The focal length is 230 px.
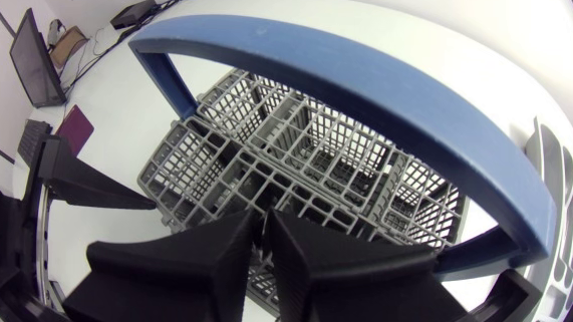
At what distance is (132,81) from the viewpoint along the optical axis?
42.5 centimetres

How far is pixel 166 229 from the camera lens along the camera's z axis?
0.848 feet

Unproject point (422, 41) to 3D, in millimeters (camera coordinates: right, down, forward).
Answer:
(279, -232, 351)

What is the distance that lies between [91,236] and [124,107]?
0.895 ft

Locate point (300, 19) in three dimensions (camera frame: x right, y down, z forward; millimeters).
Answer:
(36, -301, 421)

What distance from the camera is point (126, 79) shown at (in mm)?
437

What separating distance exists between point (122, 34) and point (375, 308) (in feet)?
3.157

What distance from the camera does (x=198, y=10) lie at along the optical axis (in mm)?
538

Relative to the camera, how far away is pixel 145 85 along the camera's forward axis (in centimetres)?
40.4

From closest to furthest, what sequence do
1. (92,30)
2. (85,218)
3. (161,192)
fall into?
(161,192) → (85,218) → (92,30)

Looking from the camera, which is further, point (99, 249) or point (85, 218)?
point (85, 218)

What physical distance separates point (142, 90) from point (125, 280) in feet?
1.587

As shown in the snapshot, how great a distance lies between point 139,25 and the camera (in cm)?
58.5

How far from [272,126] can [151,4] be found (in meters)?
0.881

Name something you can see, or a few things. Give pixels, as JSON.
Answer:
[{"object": "blue handle", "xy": [355, 75]}]

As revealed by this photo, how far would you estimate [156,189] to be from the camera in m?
0.152

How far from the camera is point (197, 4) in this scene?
56.8 cm

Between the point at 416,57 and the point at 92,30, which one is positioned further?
the point at 92,30
